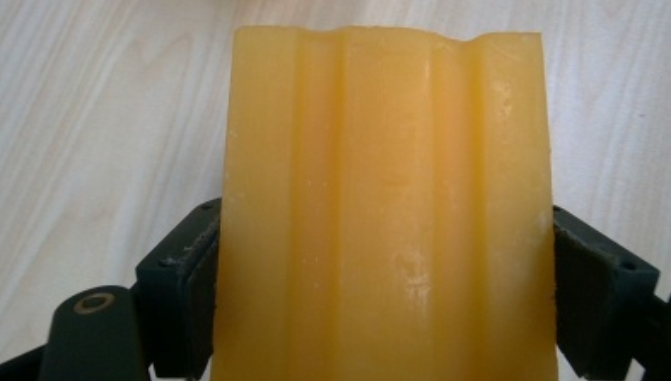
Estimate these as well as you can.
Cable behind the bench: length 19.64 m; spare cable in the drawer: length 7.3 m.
> What distance separates the ribbed orange block at (381, 221) from pixel (62, 270) in metres? No need to be exact. Just the number.
0.14
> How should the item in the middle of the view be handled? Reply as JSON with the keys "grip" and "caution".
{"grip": "hold it evenly by its two opposite sides", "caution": "its surface looks smooth, so keep a steady hold and avoid scraping it"}
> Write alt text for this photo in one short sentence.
A yellow-orange block with lengthwise grooves sits between black gripper fingers above a pale wood-grain surface.
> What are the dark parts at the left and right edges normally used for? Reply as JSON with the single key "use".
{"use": "gripping and holding objects"}
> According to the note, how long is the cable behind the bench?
19.64 m
